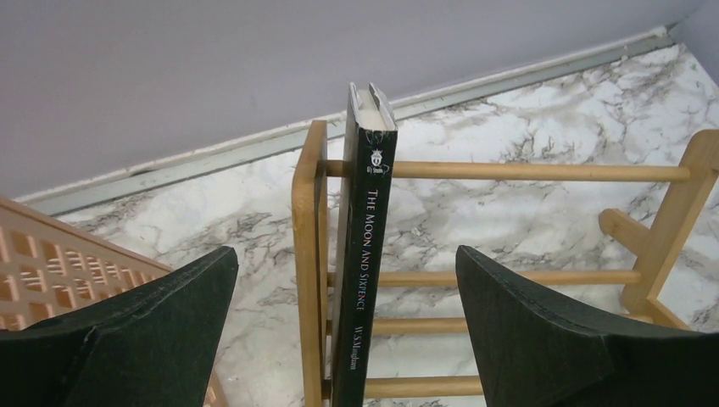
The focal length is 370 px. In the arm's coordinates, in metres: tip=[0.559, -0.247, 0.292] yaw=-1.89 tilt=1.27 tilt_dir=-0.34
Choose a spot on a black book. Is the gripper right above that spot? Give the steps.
Black book: pixel (370, 136)
Spot straight below the gripper: (343, 269)
Error right in the picture ≈ 0.009 m
Error up in the picture ≈ 0.042 m
Picture right, in the arm's axes = (cos(yaw), sin(yaw)) = (cos(-1.89), sin(-1.89)) = (-0.314, -0.949)
Picture up, in the arm's axes = (-sin(yaw), cos(yaw)) = (0.949, -0.314)
Move = error right × picture right + error up × picture up = 0.009 × (-0.314, -0.949) + 0.042 × (0.949, -0.314) = (0.037, -0.022) m
New position = tip + move = (0.559, -0.247) + (0.037, -0.022) = (0.596, -0.269) m
Distance to move = √(0.037² + (-0.022)²) = 0.043 m
Lined up (within 0.02 m)? 0.043 ≥ 0.02, so no
